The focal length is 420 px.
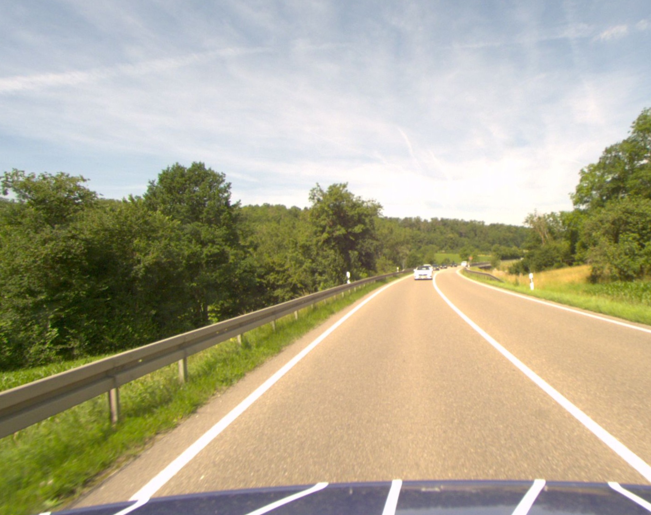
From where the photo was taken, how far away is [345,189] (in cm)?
3352

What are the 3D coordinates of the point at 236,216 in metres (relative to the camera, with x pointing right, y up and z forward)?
(-11.16, 5.47, 60.53)

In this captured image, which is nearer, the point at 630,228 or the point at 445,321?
the point at 445,321

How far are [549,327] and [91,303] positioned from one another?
74.4 feet

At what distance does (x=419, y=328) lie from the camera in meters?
10.7

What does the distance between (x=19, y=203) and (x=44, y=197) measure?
9.15ft

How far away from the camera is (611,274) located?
28454 mm

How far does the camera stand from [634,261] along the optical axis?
1091 inches

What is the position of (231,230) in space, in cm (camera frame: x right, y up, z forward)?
(-1154, 346, 5883)

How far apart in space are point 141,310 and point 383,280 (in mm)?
18773

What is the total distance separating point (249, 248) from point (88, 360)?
127 feet

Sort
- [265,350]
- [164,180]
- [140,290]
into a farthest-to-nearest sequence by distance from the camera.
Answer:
[164,180]
[140,290]
[265,350]

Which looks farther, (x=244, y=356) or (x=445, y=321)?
(x=445, y=321)

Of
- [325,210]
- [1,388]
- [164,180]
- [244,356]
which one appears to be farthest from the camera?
[164,180]

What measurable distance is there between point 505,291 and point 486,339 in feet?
51.5

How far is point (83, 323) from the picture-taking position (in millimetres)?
23655

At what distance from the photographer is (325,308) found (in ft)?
49.3

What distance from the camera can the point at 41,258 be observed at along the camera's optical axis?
2105cm

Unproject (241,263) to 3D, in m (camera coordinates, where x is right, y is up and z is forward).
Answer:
(-10.16, -0.90, 57.78)

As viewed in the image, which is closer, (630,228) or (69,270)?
(69,270)

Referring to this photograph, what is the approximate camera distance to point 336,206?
1232 inches

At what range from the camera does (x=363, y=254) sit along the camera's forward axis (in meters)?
46.3

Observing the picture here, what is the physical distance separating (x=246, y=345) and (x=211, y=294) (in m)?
49.6
